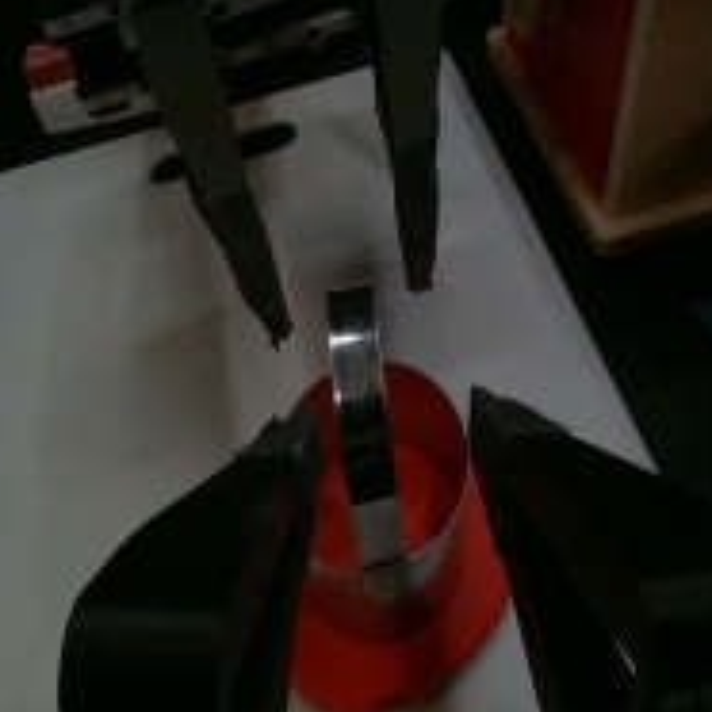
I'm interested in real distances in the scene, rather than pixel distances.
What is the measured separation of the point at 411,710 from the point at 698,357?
0.153 m

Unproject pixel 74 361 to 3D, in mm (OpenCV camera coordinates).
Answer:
(-126, 2, 270)

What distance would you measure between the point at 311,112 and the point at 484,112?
0.100 metres

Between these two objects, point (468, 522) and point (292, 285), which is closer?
point (468, 522)

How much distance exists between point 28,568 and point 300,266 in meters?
0.146

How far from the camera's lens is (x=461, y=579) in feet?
0.633

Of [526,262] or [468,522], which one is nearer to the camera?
[468,522]

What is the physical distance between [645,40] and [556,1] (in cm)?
6.1

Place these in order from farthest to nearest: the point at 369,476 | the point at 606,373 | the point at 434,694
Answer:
the point at 606,373
the point at 434,694
the point at 369,476

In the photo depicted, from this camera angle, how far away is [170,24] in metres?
0.164

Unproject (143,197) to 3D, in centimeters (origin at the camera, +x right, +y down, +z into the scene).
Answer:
(-11.6, -6.5, 32.9)

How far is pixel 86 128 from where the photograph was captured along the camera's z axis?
1.223ft

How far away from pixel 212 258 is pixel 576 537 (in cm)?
23.8

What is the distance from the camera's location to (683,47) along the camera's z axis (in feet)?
0.715

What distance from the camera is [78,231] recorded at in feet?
1.048

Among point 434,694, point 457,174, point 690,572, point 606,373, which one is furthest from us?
point 457,174

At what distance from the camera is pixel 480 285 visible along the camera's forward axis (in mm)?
267

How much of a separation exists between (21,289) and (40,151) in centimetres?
9.7

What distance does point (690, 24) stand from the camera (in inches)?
8.39

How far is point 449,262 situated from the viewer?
276 mm

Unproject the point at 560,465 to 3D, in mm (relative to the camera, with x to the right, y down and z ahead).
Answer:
(35, 14, 101)

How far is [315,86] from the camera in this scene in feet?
1.205
